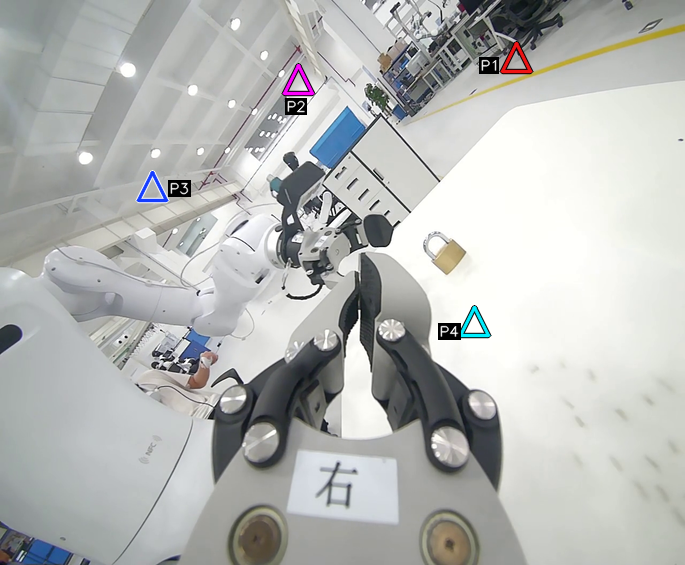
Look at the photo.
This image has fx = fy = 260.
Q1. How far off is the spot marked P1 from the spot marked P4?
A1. 4.54m

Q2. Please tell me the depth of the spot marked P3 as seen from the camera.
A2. 4.98m

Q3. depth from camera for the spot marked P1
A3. 3.12m

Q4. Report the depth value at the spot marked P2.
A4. 5.78m

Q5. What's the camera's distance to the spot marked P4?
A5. 0.29m

